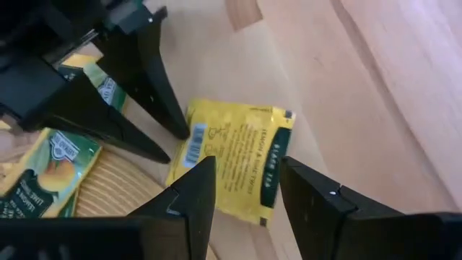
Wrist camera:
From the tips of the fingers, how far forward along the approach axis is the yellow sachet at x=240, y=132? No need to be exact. around 4 centimetres
